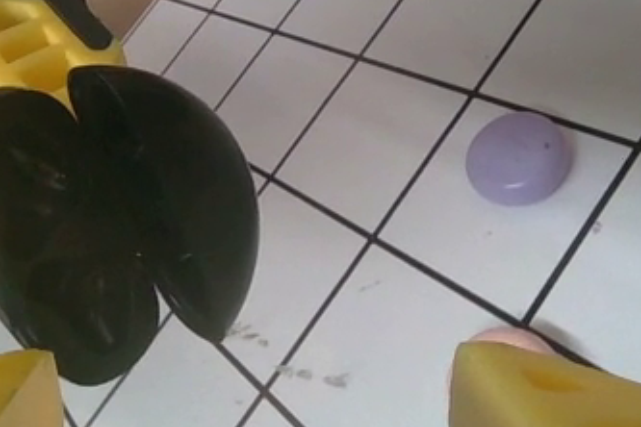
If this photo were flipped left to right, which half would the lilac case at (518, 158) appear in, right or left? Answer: left
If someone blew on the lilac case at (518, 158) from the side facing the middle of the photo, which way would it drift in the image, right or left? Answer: right
